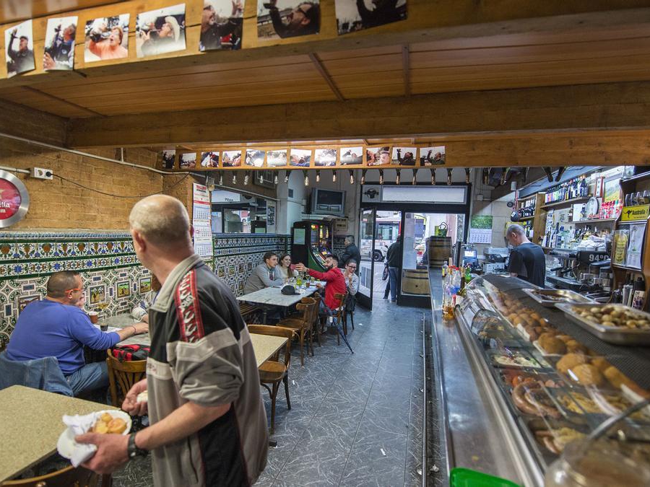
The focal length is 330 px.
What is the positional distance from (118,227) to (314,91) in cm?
316

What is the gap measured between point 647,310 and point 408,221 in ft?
17.9

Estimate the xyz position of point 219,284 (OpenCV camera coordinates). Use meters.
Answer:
(-0.43, 0.17, 1.37)

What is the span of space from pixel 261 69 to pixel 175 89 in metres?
0.87

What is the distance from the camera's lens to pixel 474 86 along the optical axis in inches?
95.1

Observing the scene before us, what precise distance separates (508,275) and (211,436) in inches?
128

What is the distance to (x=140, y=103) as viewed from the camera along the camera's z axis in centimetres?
307

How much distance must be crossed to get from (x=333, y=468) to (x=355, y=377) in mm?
1670

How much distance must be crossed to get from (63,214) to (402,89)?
3.65 meters

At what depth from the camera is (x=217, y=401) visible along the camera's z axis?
1164mm

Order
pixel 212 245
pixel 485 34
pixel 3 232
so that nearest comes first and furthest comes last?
pixel 485 34 < pixel 3 232 < pixel 212 245

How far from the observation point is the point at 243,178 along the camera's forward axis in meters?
6.95

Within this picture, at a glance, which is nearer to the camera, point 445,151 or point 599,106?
point 599,106

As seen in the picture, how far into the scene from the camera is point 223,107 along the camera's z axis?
3134 mm

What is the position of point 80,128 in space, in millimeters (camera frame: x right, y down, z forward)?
(-2602, -1223, 3563)

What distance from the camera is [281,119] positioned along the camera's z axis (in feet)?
9.81

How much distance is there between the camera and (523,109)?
2414mm

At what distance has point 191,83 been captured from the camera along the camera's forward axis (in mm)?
2552

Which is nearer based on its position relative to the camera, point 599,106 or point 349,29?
point 349,29

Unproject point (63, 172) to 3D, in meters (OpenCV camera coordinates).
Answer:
(-2.82, -0.77, 3.60)

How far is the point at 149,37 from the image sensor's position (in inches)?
67.9

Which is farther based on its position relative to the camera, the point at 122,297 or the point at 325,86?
the point at 122,297

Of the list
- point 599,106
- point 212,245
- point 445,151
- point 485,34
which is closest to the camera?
point 485,34
